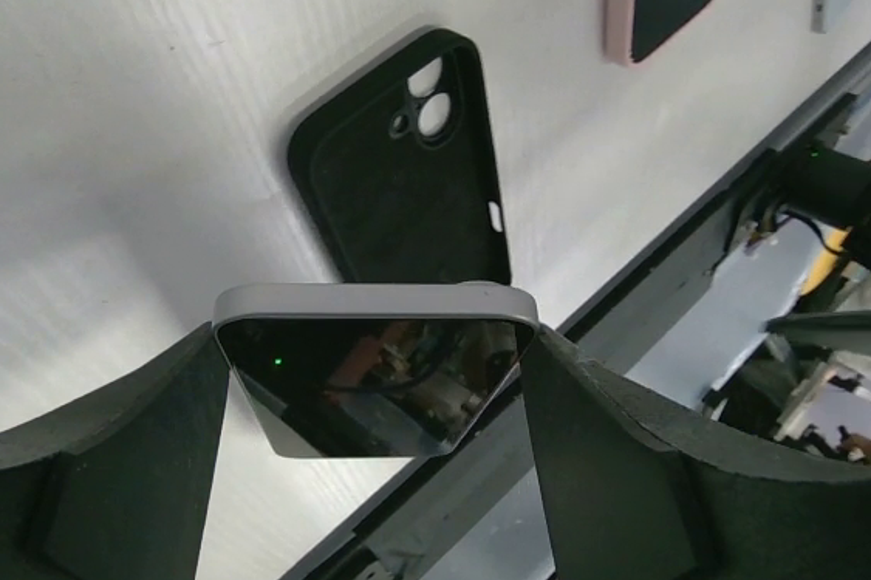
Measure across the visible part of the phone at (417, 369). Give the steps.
Actual size ~ 6.8 cm
Opposite edges: (231, 371), (519, 369)
Apparent size = sqrt((519 - 231)**2 + (371 - 369)**2) = 288 px
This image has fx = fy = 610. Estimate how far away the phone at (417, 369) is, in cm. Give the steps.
Depth = focal length * actual size / apparent size = 610 * 6.8 / 288 = 14.4 cm
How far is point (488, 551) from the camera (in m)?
0.58
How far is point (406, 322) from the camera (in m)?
0.12
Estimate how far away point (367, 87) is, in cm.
18.8
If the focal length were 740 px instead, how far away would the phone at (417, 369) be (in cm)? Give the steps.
Depth = focal length * actual size / apparent size = 740 * 6.8 / 288 = 17.5 cm
